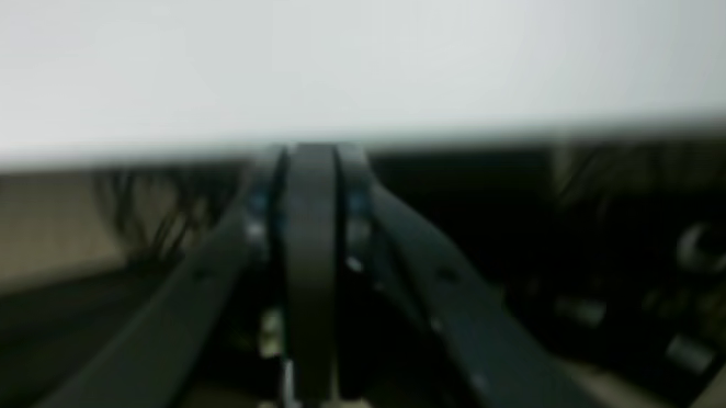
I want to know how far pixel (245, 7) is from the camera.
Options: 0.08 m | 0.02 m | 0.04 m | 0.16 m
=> 0.16 m
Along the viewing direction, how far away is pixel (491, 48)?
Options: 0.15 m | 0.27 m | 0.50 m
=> 0.15 m
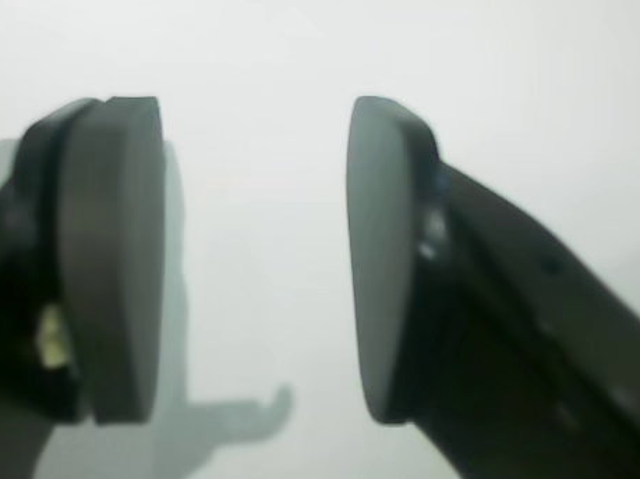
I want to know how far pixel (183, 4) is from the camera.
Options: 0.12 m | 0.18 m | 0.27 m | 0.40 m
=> 0.18 m
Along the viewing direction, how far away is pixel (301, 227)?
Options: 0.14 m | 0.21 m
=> 0.21 m
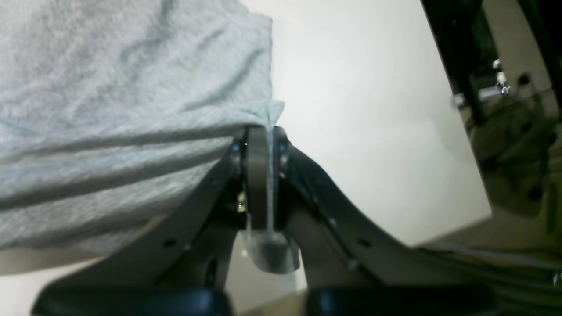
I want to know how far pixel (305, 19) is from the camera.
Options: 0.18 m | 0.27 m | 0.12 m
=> 0.27 m
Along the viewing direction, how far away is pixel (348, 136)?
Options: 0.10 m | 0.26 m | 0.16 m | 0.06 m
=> 0.26 m
